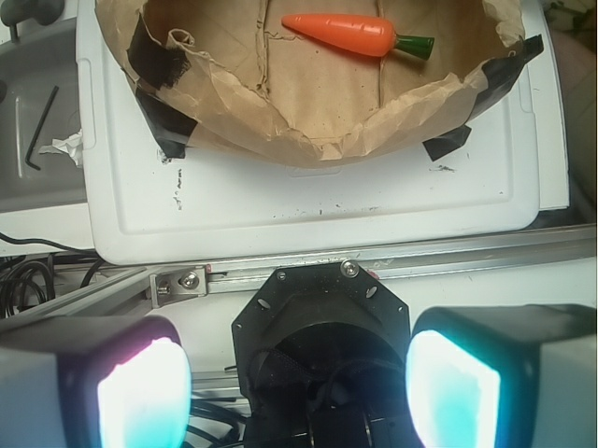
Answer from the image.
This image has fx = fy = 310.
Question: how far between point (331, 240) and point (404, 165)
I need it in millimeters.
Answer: 93 mm

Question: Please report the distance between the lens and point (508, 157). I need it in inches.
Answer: 10.5 in

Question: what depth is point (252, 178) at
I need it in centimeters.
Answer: 27.6 cm

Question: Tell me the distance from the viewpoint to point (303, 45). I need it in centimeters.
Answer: 26.4 cm

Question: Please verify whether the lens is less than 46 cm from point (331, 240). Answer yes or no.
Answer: yes

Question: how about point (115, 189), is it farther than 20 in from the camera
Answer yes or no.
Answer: no

